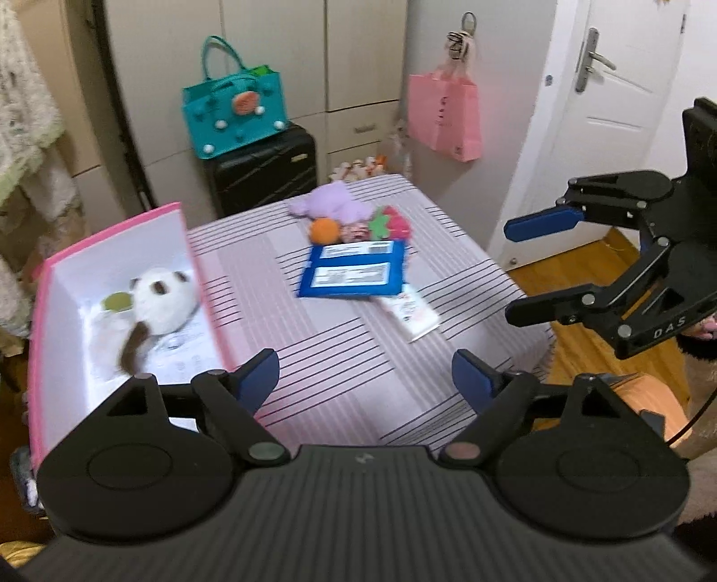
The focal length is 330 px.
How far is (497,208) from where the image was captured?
1.04m

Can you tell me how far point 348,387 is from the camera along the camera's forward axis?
32.6 centimetres

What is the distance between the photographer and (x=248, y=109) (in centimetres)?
80.9

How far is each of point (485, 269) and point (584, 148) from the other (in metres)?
0.89

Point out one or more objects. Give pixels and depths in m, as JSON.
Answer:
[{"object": "white tube", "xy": [410, 310], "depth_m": 0.369}, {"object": "pink box", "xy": [112, 233], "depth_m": 0.315}, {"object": "white panda toy", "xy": [164, 293], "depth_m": 0.314}, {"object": "table", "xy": [358, 358], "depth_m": 0.349}, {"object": "purple plush", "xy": [326, 204], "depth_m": 0.476}, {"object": "orange ball", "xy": [324, 229], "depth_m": 0.437}]

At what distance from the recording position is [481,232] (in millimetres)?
1158

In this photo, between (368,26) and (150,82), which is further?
(368,26)

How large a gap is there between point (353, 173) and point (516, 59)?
82.4cm

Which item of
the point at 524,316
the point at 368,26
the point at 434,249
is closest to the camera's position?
the point at 524,316

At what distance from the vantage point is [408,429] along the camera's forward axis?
29.6 cm

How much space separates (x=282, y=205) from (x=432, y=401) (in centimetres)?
37.3

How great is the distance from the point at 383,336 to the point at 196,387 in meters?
0.29

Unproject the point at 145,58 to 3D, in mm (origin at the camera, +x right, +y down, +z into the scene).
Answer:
(-630, -635, 665)

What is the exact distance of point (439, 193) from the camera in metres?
1.30

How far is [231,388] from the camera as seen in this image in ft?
0.34

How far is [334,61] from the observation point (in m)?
1.02

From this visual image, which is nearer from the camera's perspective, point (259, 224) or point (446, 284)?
point (446, 284)

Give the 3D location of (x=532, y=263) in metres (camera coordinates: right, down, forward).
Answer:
(0.777, -0.055, 1.384)
